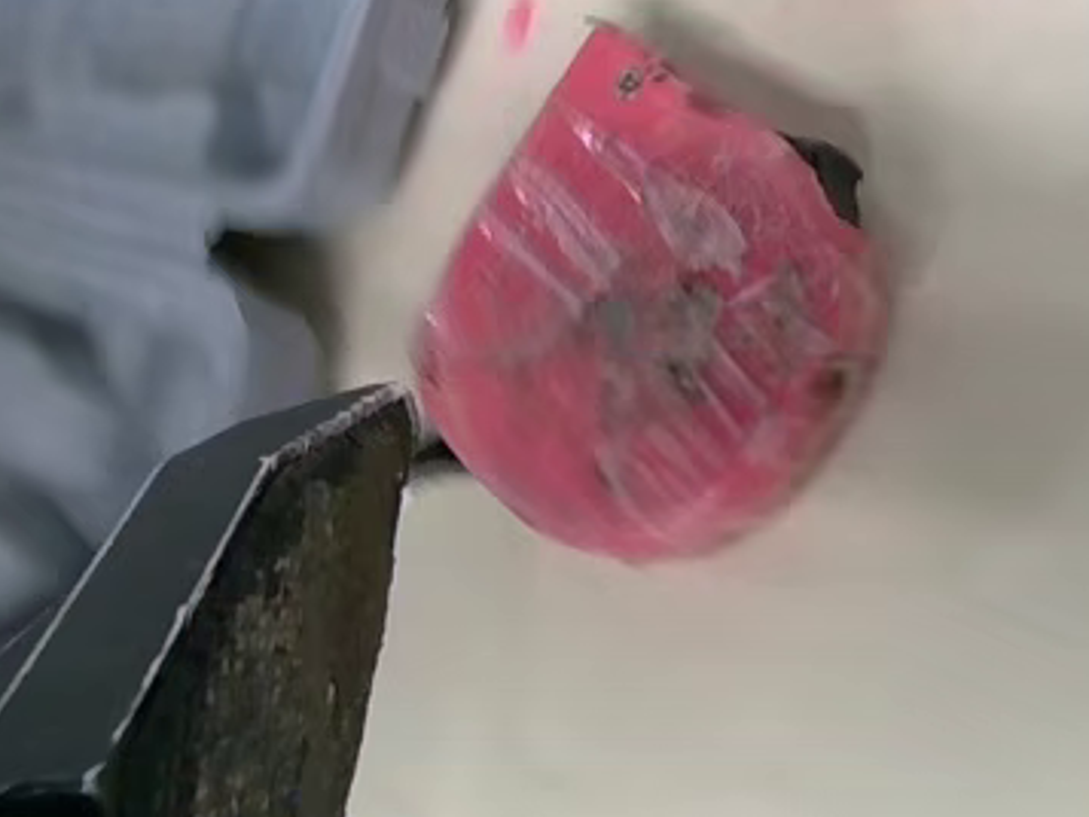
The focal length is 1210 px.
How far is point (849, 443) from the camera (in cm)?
14.6
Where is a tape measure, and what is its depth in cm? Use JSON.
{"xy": [648, 336], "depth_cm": 14.7}
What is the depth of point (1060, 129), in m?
0.142
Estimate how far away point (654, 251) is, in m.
0.149
